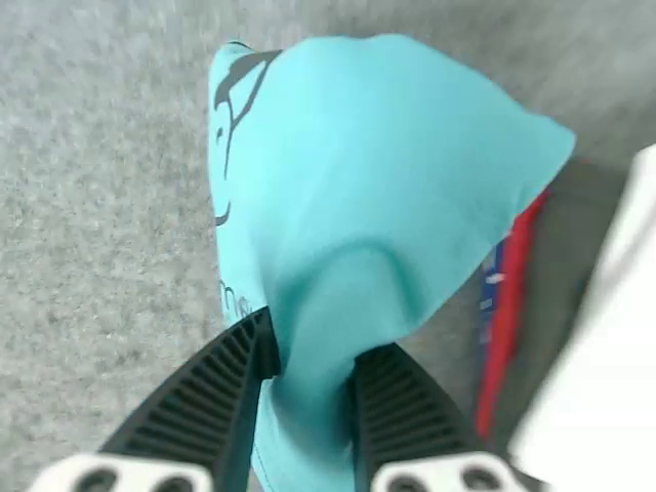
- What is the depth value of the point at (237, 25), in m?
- Approximately 0.272 meters
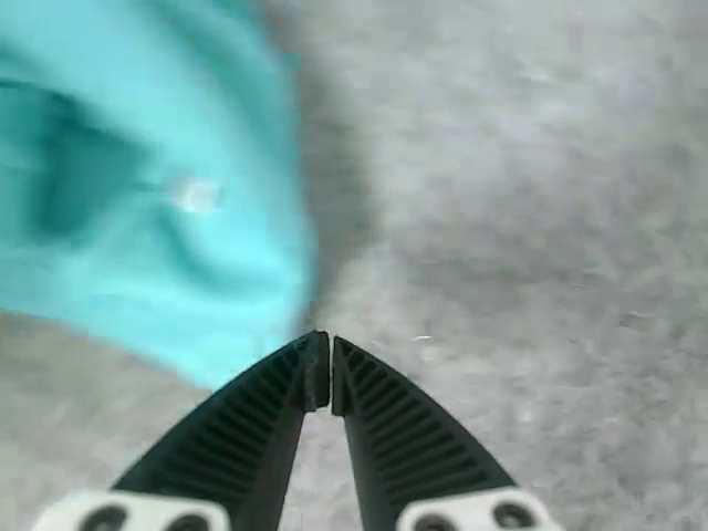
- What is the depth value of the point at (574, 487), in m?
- Approximately 0.201 meters
